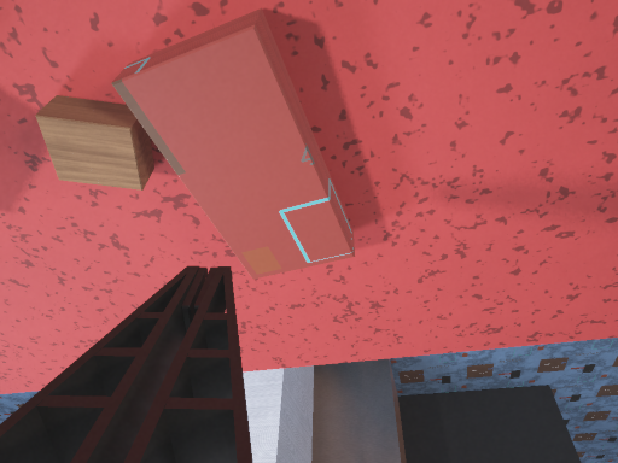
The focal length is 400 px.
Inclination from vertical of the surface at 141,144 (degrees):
0
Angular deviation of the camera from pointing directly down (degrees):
44
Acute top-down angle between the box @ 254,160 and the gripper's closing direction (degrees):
69
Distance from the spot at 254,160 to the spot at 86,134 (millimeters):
70
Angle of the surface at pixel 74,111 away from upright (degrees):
0
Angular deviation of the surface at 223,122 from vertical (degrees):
90
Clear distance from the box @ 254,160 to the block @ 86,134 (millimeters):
6
